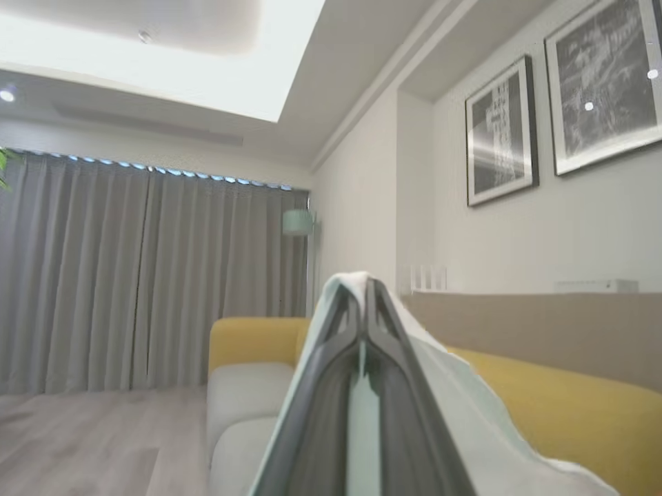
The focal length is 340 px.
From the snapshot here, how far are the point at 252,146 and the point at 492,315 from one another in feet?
9.691

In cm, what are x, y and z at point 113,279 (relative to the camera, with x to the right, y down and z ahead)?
(-193.9, 28.3, 312.4)

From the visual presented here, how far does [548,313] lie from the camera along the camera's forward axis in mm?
970

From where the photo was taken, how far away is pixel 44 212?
3.056m

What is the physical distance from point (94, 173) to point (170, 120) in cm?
89.2

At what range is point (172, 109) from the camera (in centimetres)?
288.1

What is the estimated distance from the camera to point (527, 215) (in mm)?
1376

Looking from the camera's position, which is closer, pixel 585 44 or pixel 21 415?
pixel 585 44

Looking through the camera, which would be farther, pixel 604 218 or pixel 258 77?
pixel 258 77

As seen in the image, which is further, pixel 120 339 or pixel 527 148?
pixel 120 339

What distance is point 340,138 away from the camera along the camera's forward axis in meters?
2.926

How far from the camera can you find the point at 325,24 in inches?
75.27

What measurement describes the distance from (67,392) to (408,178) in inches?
127.38

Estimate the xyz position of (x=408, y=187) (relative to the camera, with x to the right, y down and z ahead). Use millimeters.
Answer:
(459, -360, 1970)

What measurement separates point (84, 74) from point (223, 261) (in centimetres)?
179.1

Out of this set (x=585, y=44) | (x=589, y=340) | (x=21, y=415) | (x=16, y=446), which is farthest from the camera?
(x=21, y=415)

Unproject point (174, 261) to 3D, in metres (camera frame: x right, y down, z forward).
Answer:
(-1.475, 0.131, 3.308)

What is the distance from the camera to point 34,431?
2.014 meters

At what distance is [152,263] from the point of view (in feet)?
10.649

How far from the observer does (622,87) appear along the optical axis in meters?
1.039

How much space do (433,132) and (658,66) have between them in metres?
1.218

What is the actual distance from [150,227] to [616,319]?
3.498 meters

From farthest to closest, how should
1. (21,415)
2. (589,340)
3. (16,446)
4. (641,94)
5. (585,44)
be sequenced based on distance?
(21,415)
(16,446)
(585,44)
(641,94)
(589,340)
